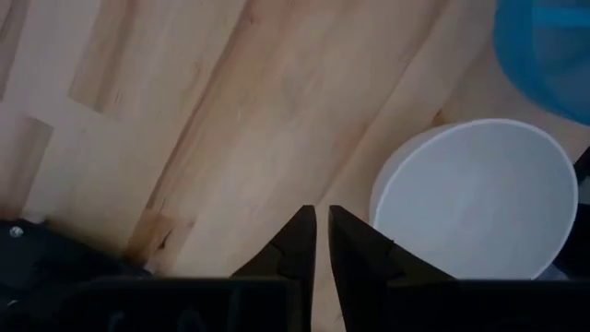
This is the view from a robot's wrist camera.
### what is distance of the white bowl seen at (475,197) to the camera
11.3 inches.

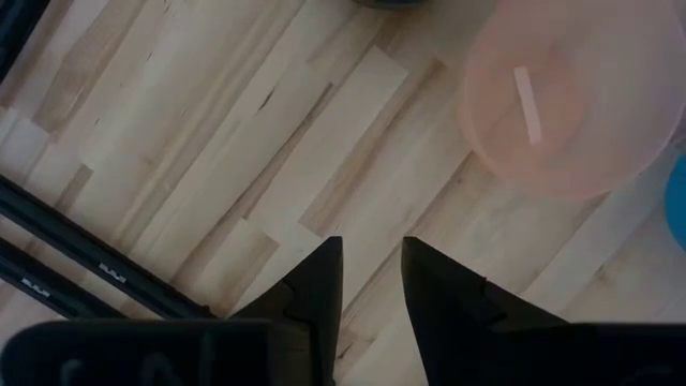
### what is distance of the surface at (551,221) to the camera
13.8 inches.

